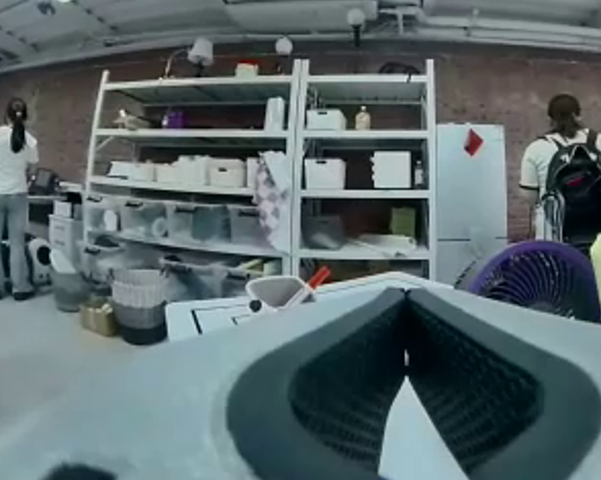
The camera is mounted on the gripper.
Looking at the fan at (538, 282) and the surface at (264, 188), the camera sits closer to the fan at (538, 282).
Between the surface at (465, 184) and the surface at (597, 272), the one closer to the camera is the surface at (597, 272).
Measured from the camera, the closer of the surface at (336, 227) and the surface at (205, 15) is the surface at (336, 227).
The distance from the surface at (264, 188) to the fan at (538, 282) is 2.01 m.
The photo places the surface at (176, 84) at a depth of 2.41 m.
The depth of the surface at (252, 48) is 2.85 m.
